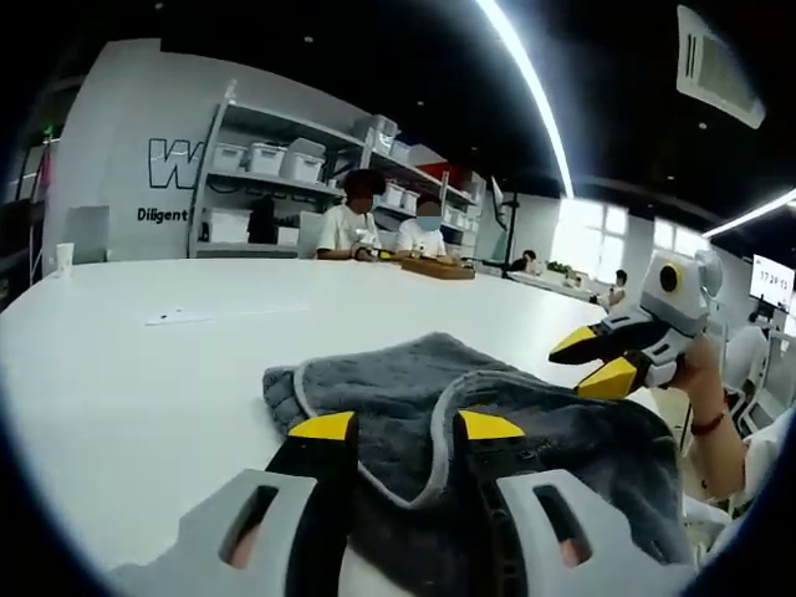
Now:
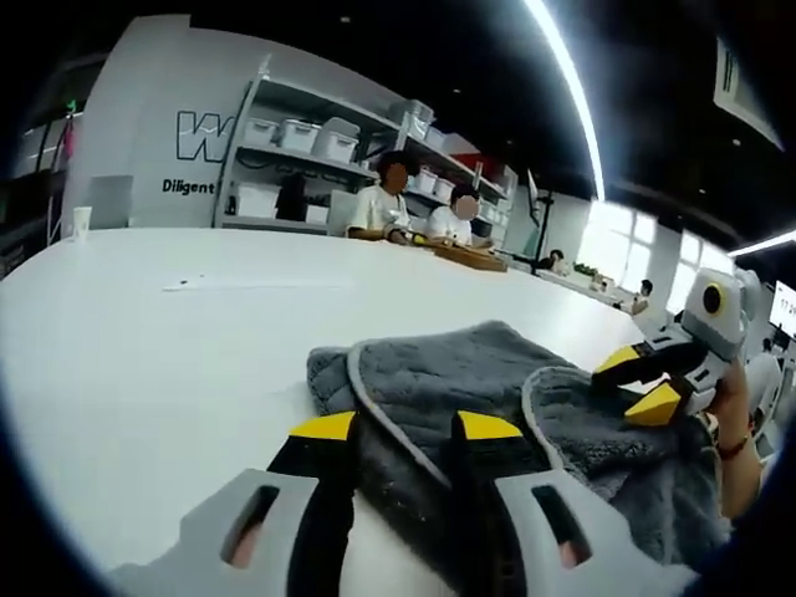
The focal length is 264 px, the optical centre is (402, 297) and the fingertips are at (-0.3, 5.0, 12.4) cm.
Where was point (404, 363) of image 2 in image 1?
[343, 377]
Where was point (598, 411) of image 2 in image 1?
[527, 407]
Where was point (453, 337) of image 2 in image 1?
[392, 351]
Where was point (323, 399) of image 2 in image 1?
[274, 409]
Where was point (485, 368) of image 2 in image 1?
[419, 377]
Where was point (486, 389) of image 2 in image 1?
[413, 395]
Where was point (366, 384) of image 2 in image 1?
[307, 396]
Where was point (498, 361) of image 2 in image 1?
[434, 369]
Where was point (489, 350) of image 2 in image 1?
[428, 360]
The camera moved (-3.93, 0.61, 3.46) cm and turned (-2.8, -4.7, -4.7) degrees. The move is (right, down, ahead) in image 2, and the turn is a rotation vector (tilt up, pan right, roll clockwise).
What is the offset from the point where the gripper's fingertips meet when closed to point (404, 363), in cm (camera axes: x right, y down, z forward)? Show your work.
In image 1: (343, 377)
Lens distortion: too large to triangulate
Depth by eye ~ 18.3 cm
Right of the camera = (x - centre x) * depth / focal length = (404 - 402) * 18.3 / 264 = 0.1 cm
Down from the camera = (y - centre y) * depth / focal length = (363 - 297) * 18.3 / 264 = 4.6 cm
From the fingertips = (right, down, depth) - fingertips = (0.1, 4.6, 18.3) - (-0.3, 5.0, 12.4) = (0.4, -0.4, 5.9) cm
Between the fingers? no
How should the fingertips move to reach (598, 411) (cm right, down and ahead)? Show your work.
In image 1: (527, 407)
Lens distortion: too large to triangulate
Depth by eye ~ 14.3 cm
Right of the camera ~ 14.8 cm
Down from the camera ~ 8.5 cm
From the fingertips = (right, down, depth) - fingertips = (14.8, 8.5, 14.3) - (-0.3, 5.0, 12.4) = (15.1, 3.5, 1.9) cm
Between the fingers? no
